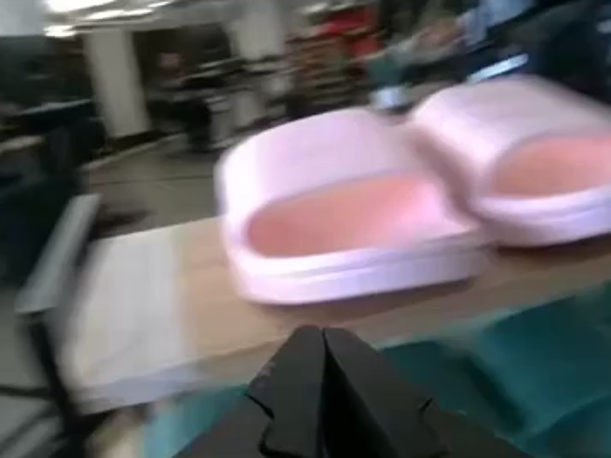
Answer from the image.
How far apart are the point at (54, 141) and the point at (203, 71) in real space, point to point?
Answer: 5.2 ft
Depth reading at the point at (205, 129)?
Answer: 16.8 ft
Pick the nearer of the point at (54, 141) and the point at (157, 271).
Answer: the point at (157, 271)
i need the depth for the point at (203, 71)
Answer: 15.9 ft
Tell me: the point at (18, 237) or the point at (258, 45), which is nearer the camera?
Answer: the point at (18, 237)
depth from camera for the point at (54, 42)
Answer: 13.3 ft
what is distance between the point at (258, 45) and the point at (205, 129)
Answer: 2.9 ft
